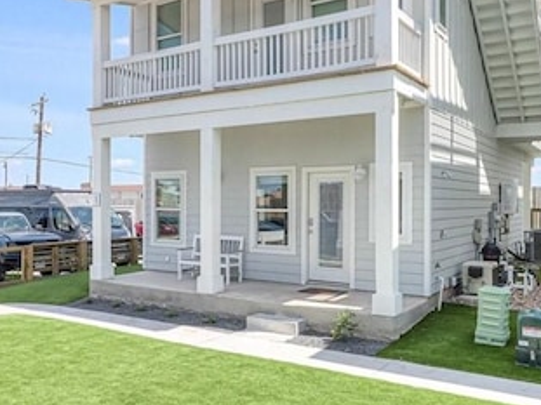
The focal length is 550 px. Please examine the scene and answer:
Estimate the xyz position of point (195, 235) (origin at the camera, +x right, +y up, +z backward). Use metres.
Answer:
(-1.60, -0.70, -11.69)

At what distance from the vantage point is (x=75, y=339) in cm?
794

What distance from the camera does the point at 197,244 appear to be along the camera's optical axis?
11424 mm

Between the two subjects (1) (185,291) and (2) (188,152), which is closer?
(1) (185,291)

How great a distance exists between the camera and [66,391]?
5.76 m

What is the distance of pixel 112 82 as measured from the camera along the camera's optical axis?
1116 centimetres

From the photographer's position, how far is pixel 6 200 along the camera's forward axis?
1851 centimetres

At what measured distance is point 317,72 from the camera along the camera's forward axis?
840 centimetres

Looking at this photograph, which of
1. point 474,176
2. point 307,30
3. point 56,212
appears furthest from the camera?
point 56,212

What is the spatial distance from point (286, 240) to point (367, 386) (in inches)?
195

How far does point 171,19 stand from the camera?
12035mm

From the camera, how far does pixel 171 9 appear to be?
473 inches

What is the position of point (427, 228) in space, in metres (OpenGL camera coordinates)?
(2.57, -0.42, -8.95)

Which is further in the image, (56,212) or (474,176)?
(56,212)

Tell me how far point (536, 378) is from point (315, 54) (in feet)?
18.5

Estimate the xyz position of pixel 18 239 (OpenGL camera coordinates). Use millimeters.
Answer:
(-6784, -973, -14772)

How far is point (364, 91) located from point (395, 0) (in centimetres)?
135

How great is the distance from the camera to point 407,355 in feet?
22.9

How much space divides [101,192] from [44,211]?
7.41 m

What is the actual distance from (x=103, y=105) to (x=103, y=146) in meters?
0.85

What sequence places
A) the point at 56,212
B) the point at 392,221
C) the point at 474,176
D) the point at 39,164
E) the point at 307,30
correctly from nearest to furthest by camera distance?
the point at 392,221 → the point at 307,30 → the point at 474,176 → the point at 56,212 → the point at 39,164

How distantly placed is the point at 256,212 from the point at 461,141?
4287 mm
